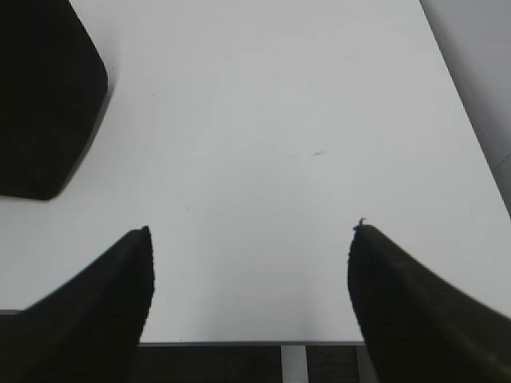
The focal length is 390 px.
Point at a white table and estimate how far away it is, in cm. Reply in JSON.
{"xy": [271, 120], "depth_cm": 40.7}
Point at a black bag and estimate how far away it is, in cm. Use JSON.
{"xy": [40, 96], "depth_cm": 30.4}
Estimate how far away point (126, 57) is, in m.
0.442
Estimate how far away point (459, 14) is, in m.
0.500
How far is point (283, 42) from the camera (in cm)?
47.0
